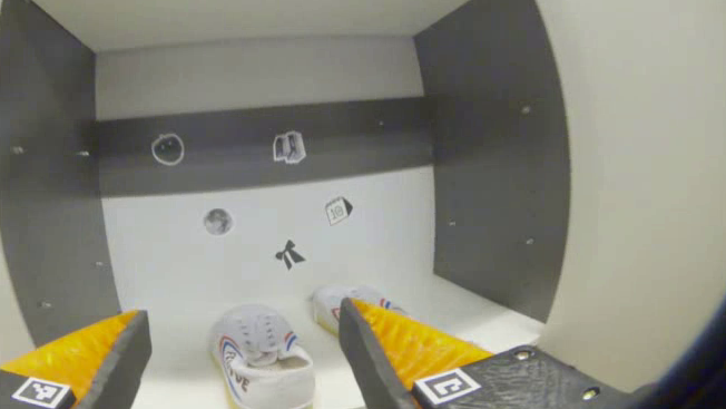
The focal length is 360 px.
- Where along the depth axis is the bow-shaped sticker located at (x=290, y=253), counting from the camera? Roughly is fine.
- The image puts the bow-shaped sticker located at (x=290, y=253) at a depth of 55 cm.
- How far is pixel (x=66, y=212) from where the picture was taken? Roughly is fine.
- The estimated depth of pixel (x=66, y=212) from the camera is 30 cm.
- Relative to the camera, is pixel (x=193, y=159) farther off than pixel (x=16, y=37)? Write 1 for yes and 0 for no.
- 1
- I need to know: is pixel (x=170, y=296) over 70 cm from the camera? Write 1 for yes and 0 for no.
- 0
